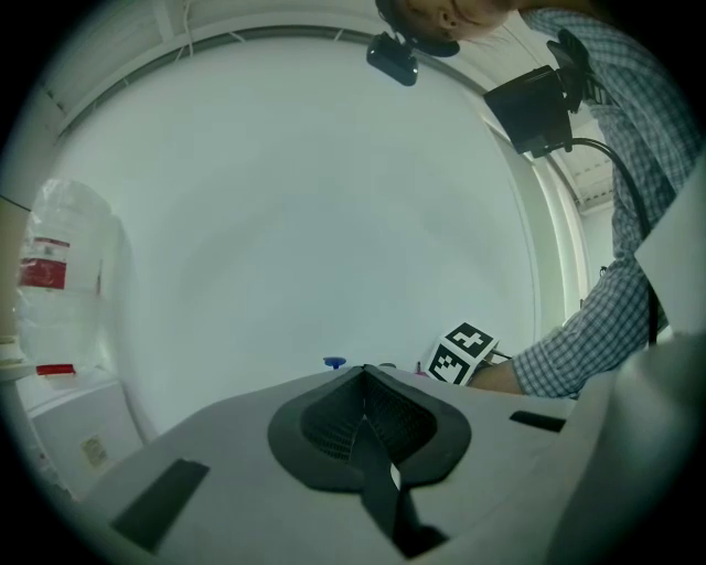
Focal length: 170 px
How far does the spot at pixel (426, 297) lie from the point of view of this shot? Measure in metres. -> 0.394 m
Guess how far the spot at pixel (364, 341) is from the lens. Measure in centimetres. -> 34.1 cm
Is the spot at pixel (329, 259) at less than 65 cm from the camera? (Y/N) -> Y
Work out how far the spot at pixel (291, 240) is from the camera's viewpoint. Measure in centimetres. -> 32.9 cm
